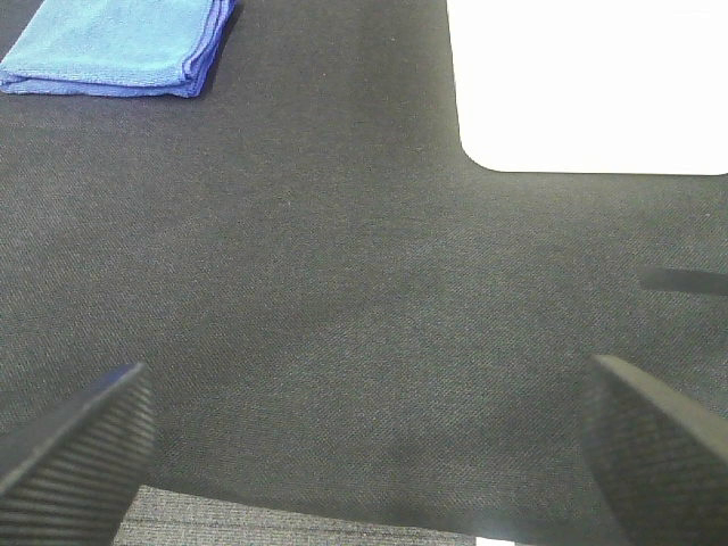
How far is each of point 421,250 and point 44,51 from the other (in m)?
0.38

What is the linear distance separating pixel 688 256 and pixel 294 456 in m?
0.28

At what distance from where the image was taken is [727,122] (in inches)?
16.87

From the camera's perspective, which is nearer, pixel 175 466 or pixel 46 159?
pixel 175 466

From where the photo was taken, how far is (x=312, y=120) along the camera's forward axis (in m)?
0.46

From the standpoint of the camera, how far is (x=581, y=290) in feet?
1.20

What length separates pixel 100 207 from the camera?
419 millimetres

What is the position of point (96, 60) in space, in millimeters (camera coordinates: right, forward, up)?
(-229, 490, 164)

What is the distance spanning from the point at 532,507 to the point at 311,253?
203 millimetres

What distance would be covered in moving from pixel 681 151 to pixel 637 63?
96mm

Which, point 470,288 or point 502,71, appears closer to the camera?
point 470,288

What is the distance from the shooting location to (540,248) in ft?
1.26

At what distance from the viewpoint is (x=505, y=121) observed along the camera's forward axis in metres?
0.45

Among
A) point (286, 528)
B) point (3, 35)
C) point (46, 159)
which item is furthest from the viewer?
point (3, 35)

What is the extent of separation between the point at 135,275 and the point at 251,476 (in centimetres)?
15.9

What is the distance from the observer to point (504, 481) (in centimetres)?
30.4

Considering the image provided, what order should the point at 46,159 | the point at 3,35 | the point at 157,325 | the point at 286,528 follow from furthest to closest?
the point at 3,35 → the point at 46,159 → the point at 157,325 → the point at 286,528

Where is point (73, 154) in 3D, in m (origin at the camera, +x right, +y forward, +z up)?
(-0.228, 0.450, 0.078)

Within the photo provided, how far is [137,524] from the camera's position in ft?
0.97

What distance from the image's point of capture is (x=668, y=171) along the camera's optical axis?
415 mm

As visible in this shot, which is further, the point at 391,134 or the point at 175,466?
the point at 391,134

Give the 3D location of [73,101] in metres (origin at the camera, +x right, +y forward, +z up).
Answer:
(-0.245, 0.485, 0.128)

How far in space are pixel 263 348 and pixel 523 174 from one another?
225mm
